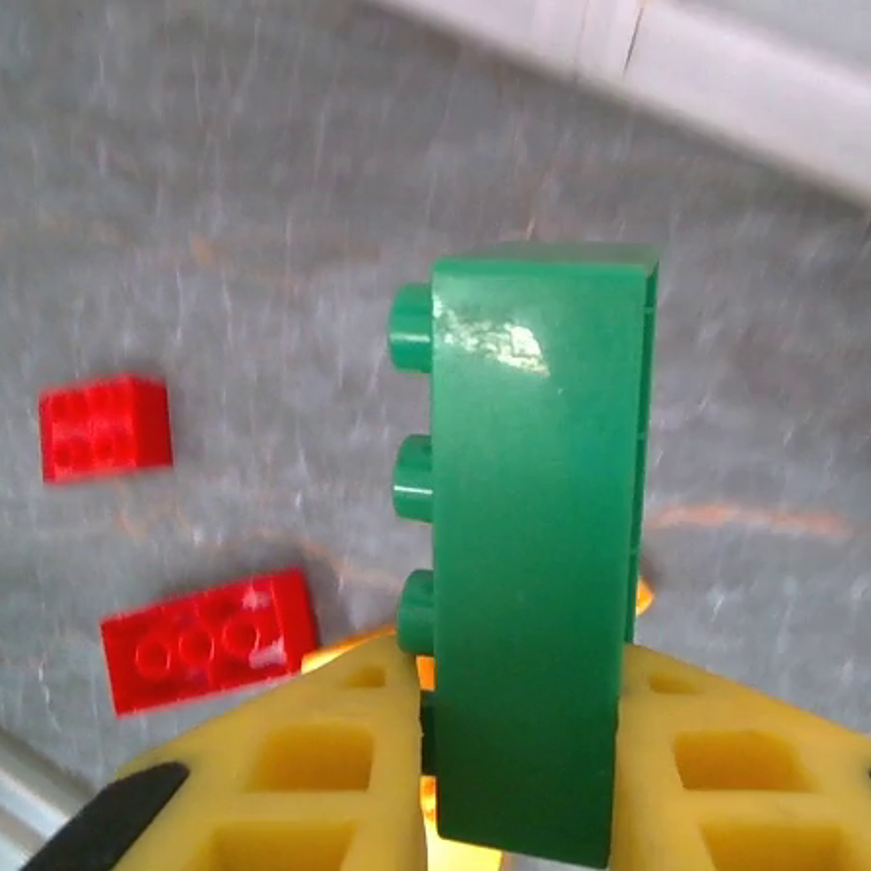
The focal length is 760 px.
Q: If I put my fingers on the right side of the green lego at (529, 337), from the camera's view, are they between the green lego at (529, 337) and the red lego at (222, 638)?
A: No.
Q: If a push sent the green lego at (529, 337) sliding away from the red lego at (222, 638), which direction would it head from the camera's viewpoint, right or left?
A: Right.
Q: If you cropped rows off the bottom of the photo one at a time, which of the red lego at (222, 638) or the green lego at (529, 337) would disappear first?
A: The red lego.
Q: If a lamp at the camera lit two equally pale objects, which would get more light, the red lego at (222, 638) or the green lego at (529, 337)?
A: The green lego.
